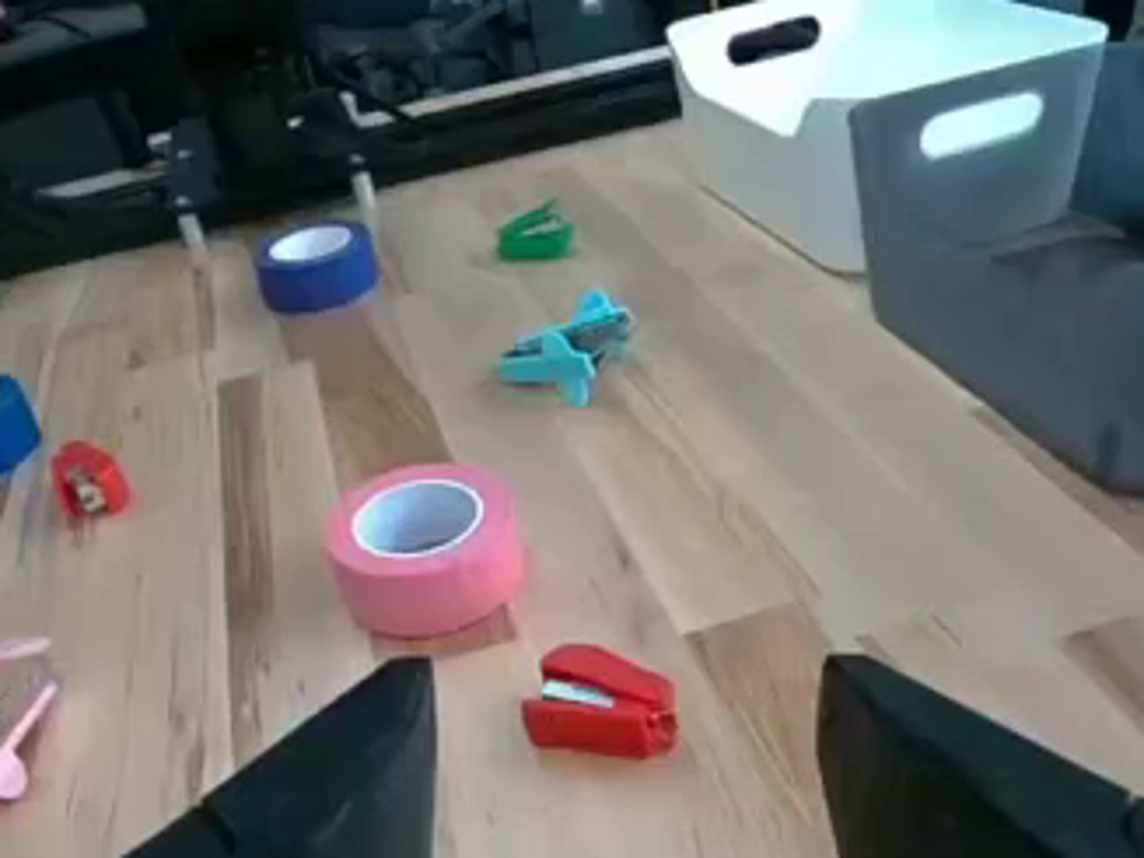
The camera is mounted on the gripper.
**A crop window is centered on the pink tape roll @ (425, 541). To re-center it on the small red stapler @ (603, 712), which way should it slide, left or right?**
Right.

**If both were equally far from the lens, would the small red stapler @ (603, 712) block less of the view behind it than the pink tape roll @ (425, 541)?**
Yes.

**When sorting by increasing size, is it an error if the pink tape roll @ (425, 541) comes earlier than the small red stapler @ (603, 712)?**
Yes.

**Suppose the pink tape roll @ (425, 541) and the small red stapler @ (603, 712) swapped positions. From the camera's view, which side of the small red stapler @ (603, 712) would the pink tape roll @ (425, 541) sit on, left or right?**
Right.

